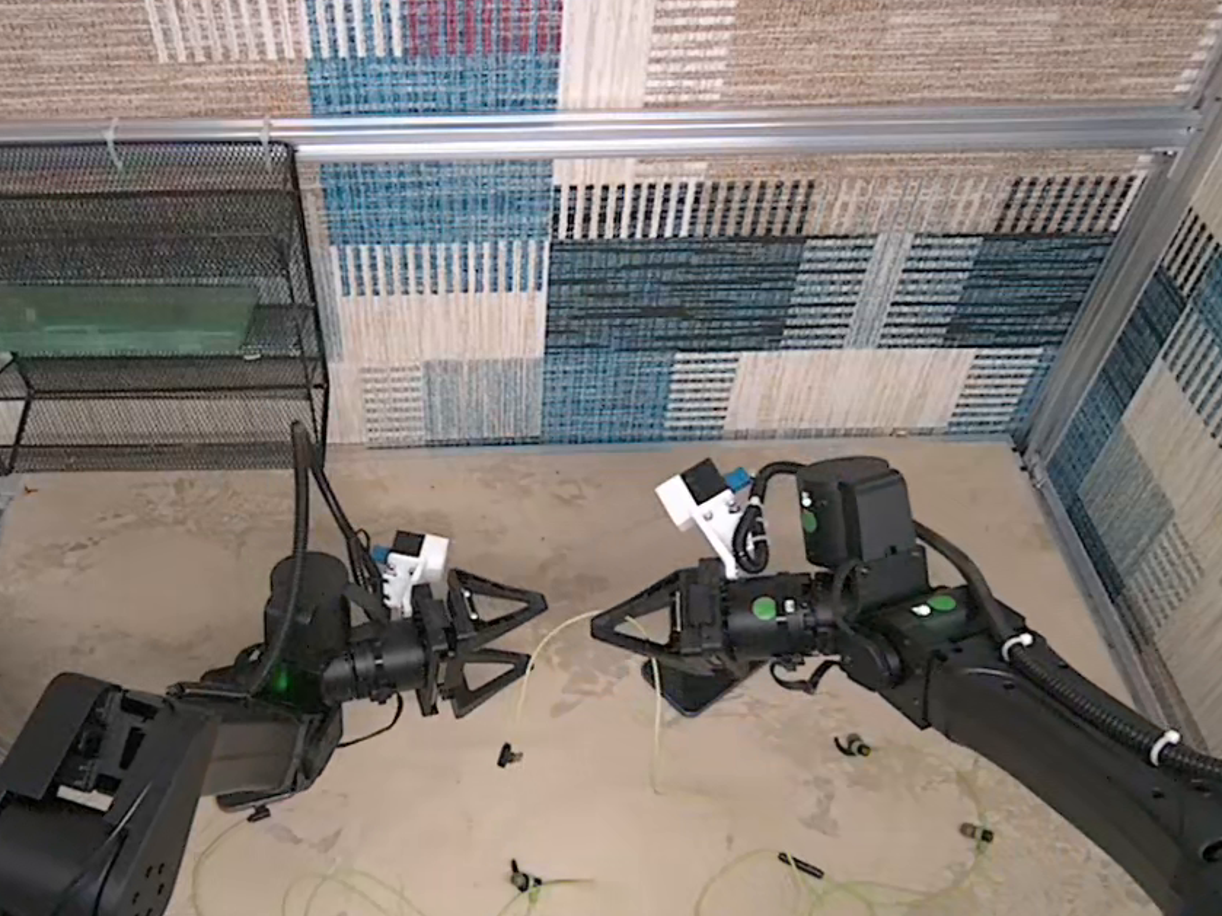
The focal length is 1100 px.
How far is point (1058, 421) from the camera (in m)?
1.228
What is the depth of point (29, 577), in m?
1.133
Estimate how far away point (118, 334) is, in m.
0.937
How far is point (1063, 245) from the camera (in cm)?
108.6
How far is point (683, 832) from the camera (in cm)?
94.8
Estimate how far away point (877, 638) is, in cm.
64.6
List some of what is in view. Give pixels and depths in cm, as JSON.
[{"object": "black wire mesh shelf", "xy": [140, 296], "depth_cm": 109.1}, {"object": "green board on shelf", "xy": [19, 319], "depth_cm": 99.6}]
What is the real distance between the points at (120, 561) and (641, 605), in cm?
61.5
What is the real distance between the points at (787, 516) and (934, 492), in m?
0.166
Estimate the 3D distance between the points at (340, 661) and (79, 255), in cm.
53.0
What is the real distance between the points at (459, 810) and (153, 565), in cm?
42.8
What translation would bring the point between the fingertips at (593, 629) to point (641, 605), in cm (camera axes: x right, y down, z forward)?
3.1, -1.9, -2.1
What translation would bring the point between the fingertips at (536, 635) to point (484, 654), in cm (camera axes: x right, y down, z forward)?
-4.2, 1.8, 3.3
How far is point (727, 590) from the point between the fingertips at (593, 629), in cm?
10.4
